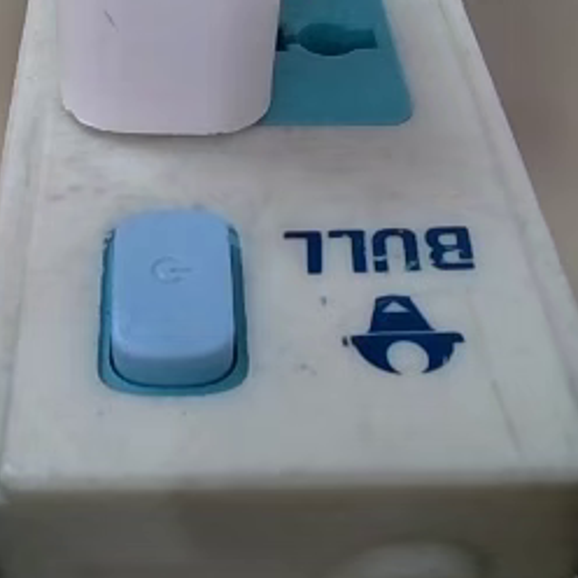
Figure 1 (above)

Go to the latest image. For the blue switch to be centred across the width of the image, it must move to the right.
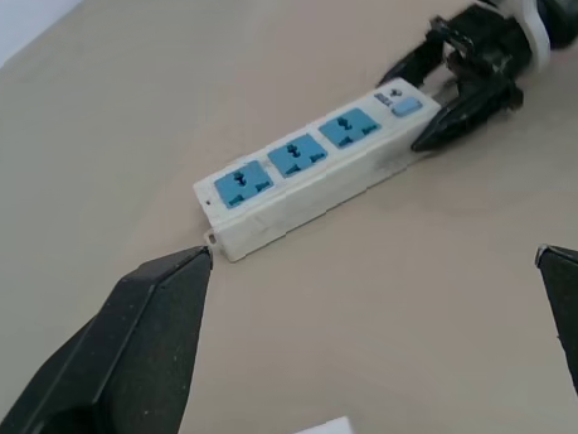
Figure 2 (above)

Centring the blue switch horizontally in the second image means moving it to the left.
